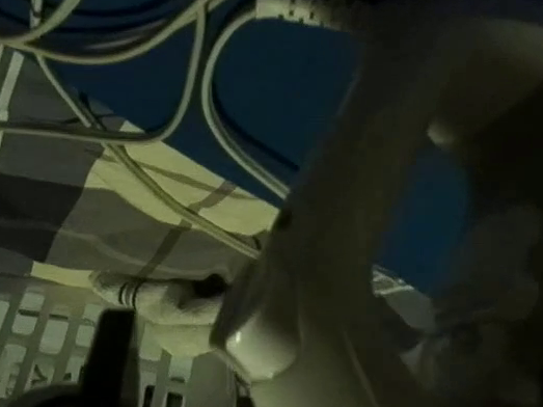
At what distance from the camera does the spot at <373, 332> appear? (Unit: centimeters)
Maybe 20.8 cm.
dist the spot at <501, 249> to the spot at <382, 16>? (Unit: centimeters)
I get 9.0 cm.
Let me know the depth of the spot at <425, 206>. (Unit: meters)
It's 0.421 m away.
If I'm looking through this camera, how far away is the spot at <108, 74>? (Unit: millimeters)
I'd estimate 349 mm.
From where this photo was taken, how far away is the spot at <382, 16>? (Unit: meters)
Its depth is about 0.272 m.
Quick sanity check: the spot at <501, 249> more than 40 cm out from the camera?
No
